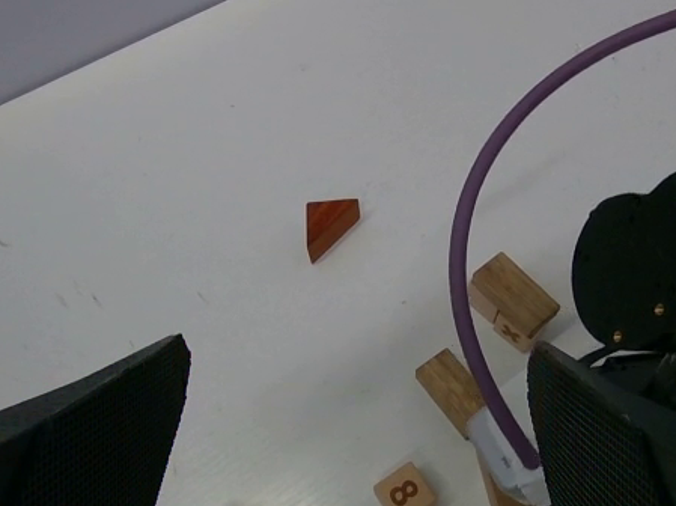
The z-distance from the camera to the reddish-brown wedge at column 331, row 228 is 0.479 m.
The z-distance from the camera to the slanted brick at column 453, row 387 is 0.409 m.
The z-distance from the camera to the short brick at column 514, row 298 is 0.408 m.
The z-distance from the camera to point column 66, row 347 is 0.470 m.
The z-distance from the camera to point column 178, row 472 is 0.412 m.
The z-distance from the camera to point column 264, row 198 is 0.528 m.
